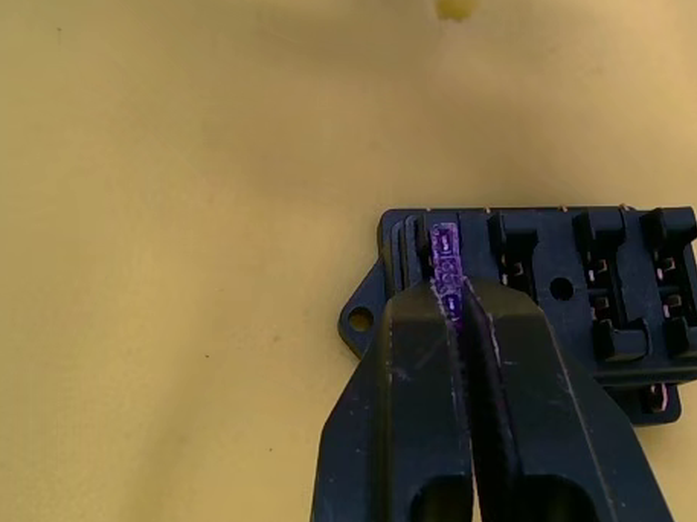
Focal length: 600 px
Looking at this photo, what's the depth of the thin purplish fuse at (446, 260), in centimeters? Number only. 11.2
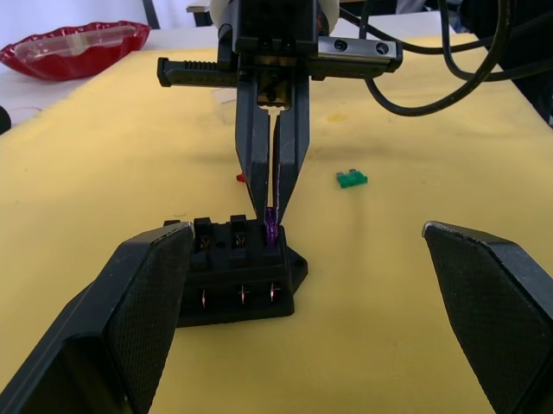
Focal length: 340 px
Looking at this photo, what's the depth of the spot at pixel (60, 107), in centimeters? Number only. 41.8
